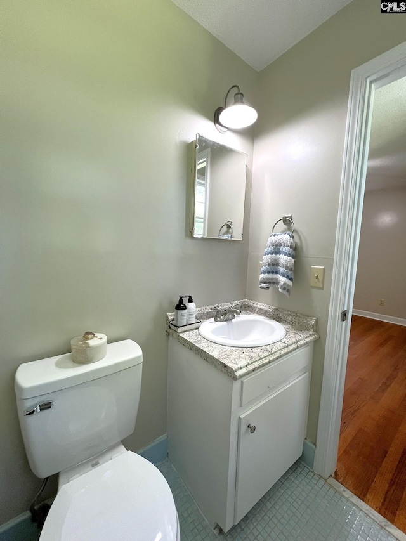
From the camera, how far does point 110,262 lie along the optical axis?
39.8 inches

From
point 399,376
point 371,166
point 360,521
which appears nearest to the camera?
point 360,521

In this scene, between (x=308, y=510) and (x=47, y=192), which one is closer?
(x=47, y=192)

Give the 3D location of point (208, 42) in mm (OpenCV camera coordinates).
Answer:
(31, -1297, 1227)

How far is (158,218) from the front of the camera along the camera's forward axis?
1129 mm

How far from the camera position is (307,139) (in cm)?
123

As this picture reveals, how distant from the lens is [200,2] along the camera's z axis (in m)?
1.07

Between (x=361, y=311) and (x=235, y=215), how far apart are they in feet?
13.2

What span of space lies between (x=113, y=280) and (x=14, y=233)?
397 mm

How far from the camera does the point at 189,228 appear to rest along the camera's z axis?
1.24 meters

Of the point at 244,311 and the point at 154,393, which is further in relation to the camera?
the point at 244,311

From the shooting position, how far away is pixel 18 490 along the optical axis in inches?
34.4

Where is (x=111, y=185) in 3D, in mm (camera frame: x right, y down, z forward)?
(-414, -387, 982)

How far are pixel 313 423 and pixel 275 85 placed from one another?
207 cm

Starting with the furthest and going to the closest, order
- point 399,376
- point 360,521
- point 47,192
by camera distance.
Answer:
point 399,376, point 360,521, point 47,192

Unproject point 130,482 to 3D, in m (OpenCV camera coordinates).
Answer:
(-0.24, 0.71, 0.73)

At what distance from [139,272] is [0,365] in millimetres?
624

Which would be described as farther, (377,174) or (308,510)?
(377,174)

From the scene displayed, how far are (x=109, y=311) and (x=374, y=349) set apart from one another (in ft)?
10.5

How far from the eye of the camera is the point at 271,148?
141 cm

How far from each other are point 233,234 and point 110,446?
4.16 ft

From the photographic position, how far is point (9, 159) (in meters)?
0.77

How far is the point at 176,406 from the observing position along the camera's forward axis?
1.19 m
